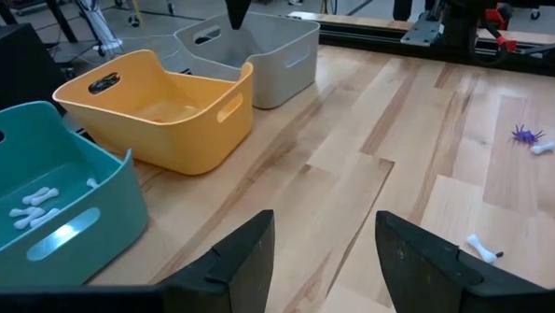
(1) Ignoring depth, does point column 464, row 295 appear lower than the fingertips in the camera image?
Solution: yes
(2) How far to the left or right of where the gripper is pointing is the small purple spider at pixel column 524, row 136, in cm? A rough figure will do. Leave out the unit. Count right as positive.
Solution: +25
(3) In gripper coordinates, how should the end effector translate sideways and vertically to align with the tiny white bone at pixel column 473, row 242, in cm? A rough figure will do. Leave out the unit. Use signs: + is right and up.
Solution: [+13, -8]
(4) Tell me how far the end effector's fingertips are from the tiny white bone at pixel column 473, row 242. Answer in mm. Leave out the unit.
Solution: 194
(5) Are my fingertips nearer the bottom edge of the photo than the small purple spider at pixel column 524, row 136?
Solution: yes
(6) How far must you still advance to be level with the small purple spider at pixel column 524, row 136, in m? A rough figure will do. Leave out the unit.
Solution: 0.24
